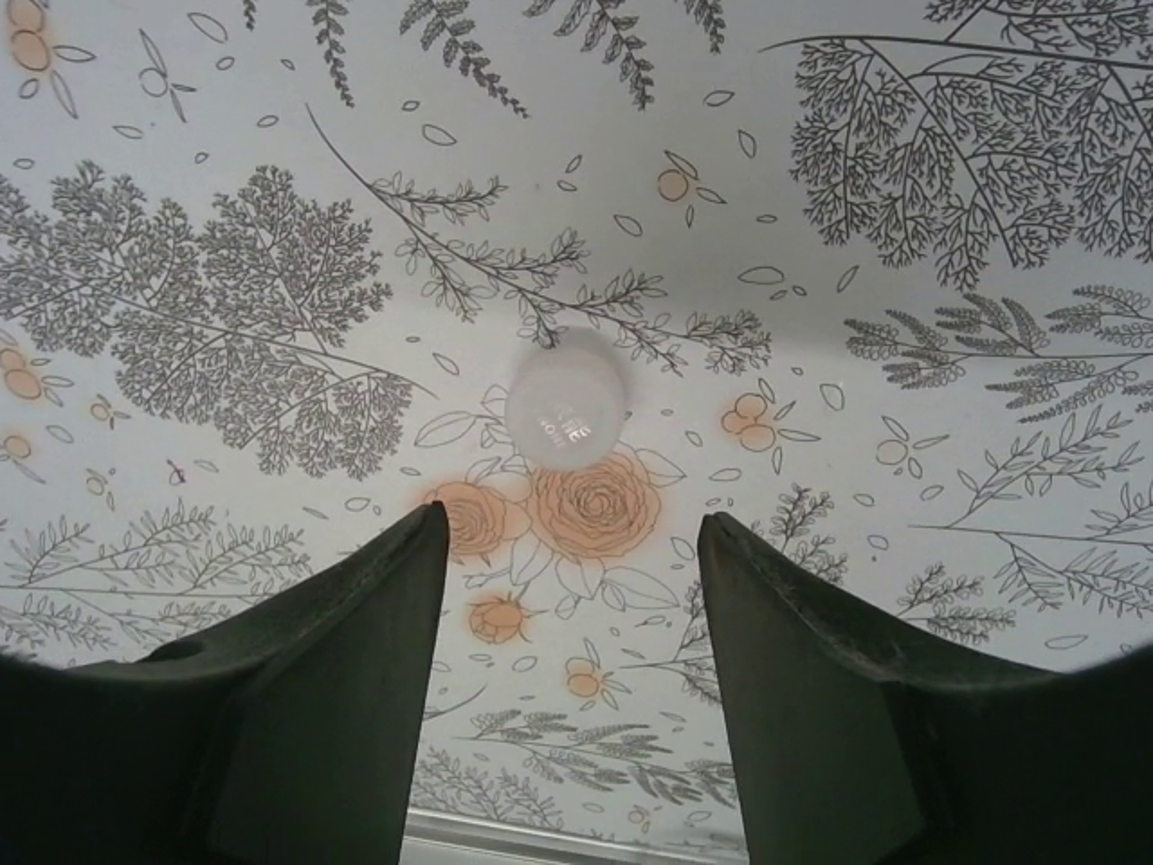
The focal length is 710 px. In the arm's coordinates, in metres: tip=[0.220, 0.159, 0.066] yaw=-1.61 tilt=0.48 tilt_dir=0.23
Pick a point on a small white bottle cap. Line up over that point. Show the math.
Small white bottle cap: at (566, 395)
Where the gripper would land: (597, 433)
Error right in the picture ≈ -0.009 m
Error up in the picture ≈ 0.010 m
Picture right, in the arm's axes = (cos(yaw), sin(yaw)) = (cos(-1.61), sin(-1.61)) = (-0.039, -0.999)
Picture up, in the arm's axes = (-sin(yaw), cos(yaw)) = (0.999, -0.039)
Move = error right · picture right + error up · picture up = -0.009 · (-0.039, -0.999) + 0.010 · (0.999, -0.039) = (0.010, 0.009) m
New position = tip + move = (0.220, 0.159) + (0.010, 0.009) = (0.230, 0.168) m
Distance to move = √(0.010² + 0.009²) = 0.013 m
Lined up to begin with (within 0.02 m)? 0.013 < 0.02, so yes
